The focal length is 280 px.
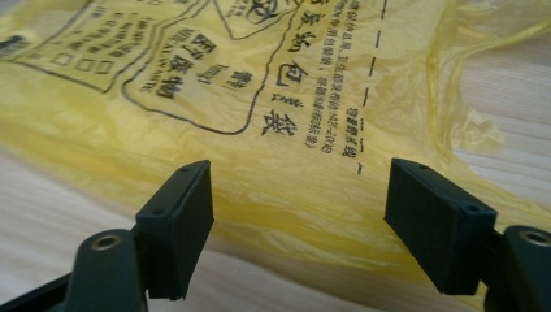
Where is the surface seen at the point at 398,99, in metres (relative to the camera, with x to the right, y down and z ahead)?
(0.066, -0.030, 0.151)

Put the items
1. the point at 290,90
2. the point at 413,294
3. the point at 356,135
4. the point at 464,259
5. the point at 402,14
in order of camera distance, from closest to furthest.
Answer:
the point at 464,259, the point at 413,294, the point at 356,135, the point at 290,90, the point at 402,14

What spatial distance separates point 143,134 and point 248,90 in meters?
0.057

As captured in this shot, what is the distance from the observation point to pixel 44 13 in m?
0.171

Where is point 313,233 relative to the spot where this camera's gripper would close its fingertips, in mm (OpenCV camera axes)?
(7, 25, 3)

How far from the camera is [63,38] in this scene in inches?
6.39

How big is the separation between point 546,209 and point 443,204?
0.100 meters

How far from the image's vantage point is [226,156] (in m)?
0.131

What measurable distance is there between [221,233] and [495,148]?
0.466 ft

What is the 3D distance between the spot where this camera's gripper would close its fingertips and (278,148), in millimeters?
25

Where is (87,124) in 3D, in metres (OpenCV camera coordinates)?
(-0.091, -0.015, 0.136)

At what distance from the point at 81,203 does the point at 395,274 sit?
132 mm

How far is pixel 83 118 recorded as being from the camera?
0.137 m

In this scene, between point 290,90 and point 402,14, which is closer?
point 290,90

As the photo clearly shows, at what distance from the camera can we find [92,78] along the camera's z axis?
145mm

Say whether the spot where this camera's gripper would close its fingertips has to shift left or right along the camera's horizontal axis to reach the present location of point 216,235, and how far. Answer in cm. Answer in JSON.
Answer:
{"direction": "left", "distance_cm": 3.3}

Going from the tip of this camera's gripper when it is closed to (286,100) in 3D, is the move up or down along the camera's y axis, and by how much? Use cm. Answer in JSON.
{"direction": "up", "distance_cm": 3.5}

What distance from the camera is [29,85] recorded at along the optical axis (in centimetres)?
14.3

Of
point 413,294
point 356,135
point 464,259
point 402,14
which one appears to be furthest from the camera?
point 402,14

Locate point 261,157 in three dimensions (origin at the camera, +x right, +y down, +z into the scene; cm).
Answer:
(-0.6, 0.1, 13.2)

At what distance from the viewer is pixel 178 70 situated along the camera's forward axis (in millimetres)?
150

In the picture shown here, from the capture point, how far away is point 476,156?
5.53 inches

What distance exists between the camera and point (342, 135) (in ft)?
0.440

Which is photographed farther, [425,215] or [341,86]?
[341,86]

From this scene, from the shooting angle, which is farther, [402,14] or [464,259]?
[402,14]

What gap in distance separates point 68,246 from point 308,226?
0.095 metres

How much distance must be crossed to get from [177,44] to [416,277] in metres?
0.164
